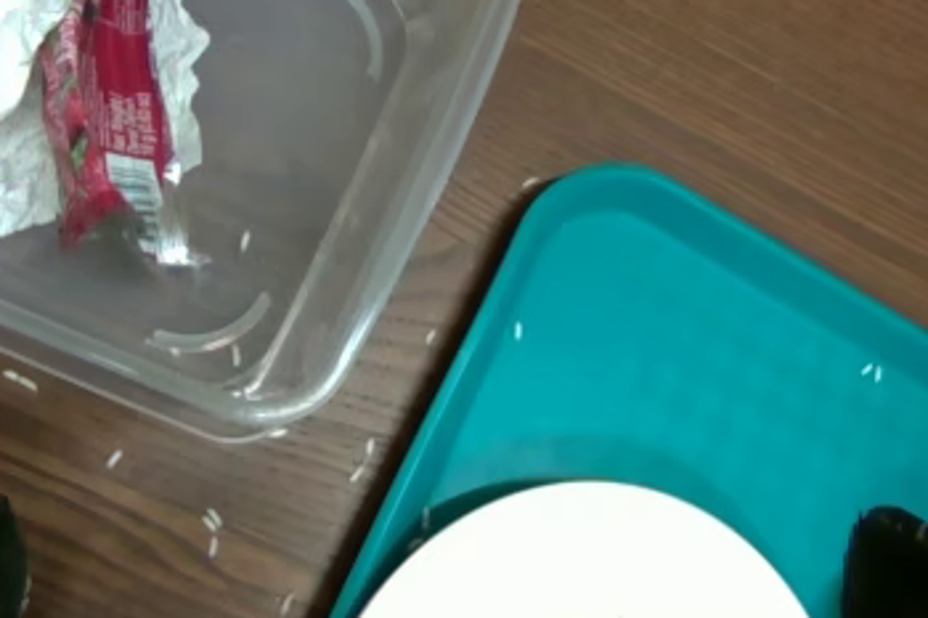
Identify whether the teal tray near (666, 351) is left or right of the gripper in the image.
Right

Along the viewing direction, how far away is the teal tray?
32.9 centimeters

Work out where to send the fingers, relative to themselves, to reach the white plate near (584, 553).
5.0 centimeters to the right, 15.0 centimeters down, 14.1 centimeters forward

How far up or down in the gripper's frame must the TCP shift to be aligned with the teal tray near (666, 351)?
11.2 centimeters down

